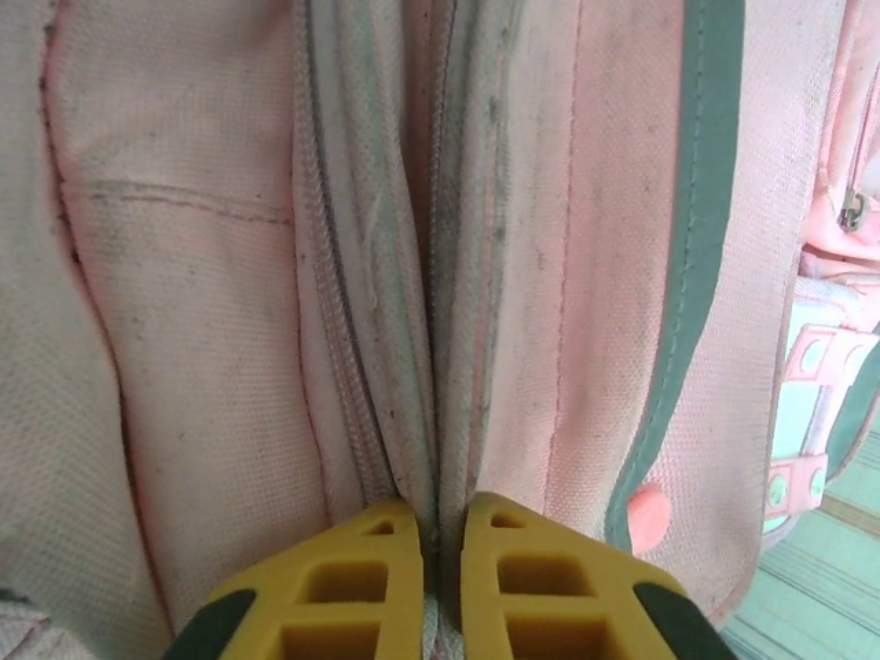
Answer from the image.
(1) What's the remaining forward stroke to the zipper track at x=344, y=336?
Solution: 6 mm.
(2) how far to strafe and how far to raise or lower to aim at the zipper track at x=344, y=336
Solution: Left 15 mm / up 34 mm.
